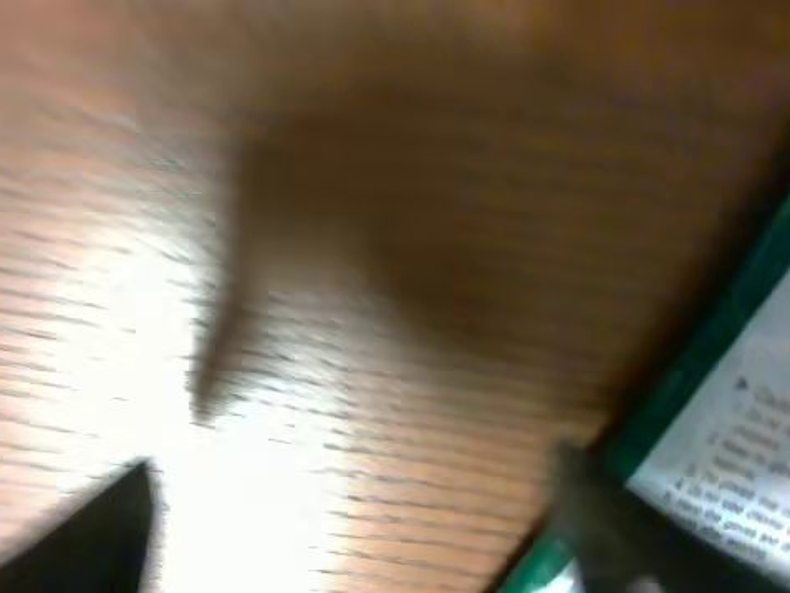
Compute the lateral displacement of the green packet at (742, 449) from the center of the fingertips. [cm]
7.2cm to the right.
